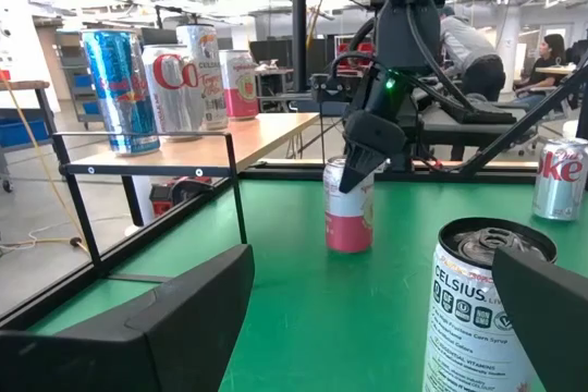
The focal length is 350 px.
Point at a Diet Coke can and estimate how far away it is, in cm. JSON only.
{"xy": [565, 156], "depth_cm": 51.2}
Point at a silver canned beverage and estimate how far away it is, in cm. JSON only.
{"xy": [195, 34], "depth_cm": 47.4}
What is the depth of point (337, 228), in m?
0.462
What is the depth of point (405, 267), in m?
0.435
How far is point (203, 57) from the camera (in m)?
0.483
